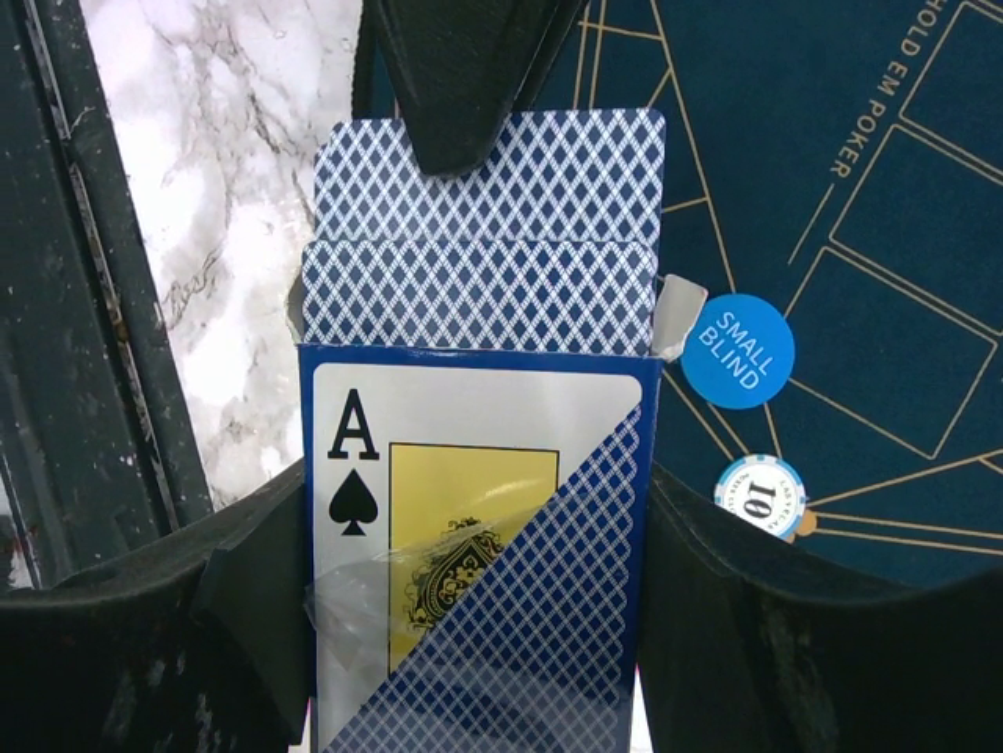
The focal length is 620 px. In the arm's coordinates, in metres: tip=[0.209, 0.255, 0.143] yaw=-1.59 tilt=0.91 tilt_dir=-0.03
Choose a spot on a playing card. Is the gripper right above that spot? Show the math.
Playing card: at (566, 297)
Going straight down, the gripper lands at: (482, 461)
Offset right in the image ~ 0.017 m
Offset up in the image ~ 0.031 m
Image right, in the arm's axes = (cos(yaw), sin(yaw)) = (cos(-1.59), sin(-1.59)) = (-0.019, -1.000)
Image up, in the arm's axes = (-sin(yaw), cos(yaw)) = (1.000, -0.019)
Move = offset right * image right + offset up * image up = 0.017 * (-0.019, -1.000) + 0.031 * (1.000, -0.019) = (0.031, -0.018) m
New position = tip + move = (0.209, 0.255) + (0.031, -0.018) = (0.240, 0.237) m
Distance to move = sqrt(0.031**2 + (-0.018)**2) = 0.036 m
Lined up (within 0.02 m)? 0.036 >= 0.02, so no
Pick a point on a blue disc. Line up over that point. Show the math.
Blue disc: at (740, 344)
Going straight down, the gripper lands at: (482, 461)
Offset right in the image ~ 0.109 m
Offset up in the image ~ 0.038 m
Image right, in the arm's axes = (cos(yaw), sin(yaw)) = (cos(-1.59), sin(-1.59)) = (-0.019, -1.000)
Image up, in the arm's axes = (-sin(yaw), cos(yaw)) = (1.000, -0.019)
Move = offset right * image right + offset up * image up = 0.109 * (-0.019, -1.000) + 0.038 * (1.000, -0.019) = (0.036, -0.110) m
New position = tip + move = (0.209, 0.255) + (0.036, -0.110) = (0.245, 0.145) m
Distance to move = sqrt(0.036**2 + (-0.110)**2) = 0.116 m
Lined up before the move (within 0.02 m)? 0.116 >= 0.02, so no
